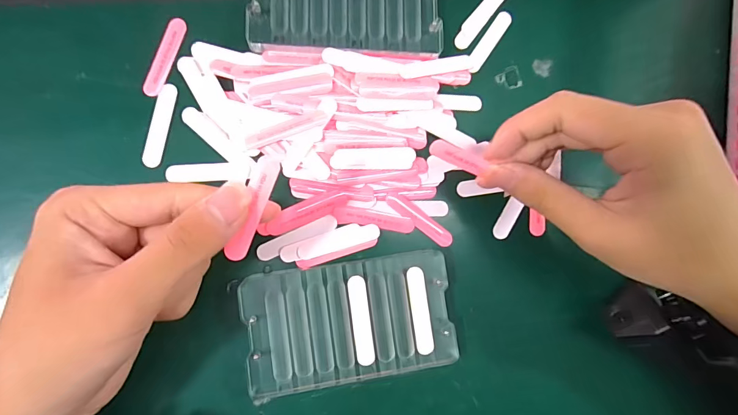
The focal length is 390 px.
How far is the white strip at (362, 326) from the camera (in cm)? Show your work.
Opposite edges: (355, 275), (368, 366)
Actual span ≈ 5.3 cm
Span in the image = √((368 - 355)² + (366 - 275)²) = 92 px
Depth = focal length × actual span / span in the image = 390 × 5.3 / 92 = 22.5 cm
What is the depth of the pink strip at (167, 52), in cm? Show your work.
Opposite edges: (181, 18), (148, 96)
Actual span ≈ 5.1 cm
Span in the image = √((181 - 148)² + (96 - 18)²) = 85 px
Depth = focal length × actual span / span in the image = 390 × 5.1 / 85 = 23.4 cm
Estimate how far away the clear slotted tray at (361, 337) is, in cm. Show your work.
Opposite edges: (246, 360), (455, 328)
Actual span ≈ 12.5 cm
Span in the image = √((455 - 246)² + (360 - 328)²) = 211 px
Depth = focal length × actual span / span in the image = 390 × 12.5 / 211 = 23.1 cm
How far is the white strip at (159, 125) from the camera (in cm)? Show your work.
Opposite edges: (170, 83), (149, 168)
Actual span ≈ 5.2 cm
Span in the image = √((170 - 149)² + (168 - 83)²) = 88 px
Depth = focal length × actual span / span in the image = 390 × 5.2 / 88 = 23.0 cm
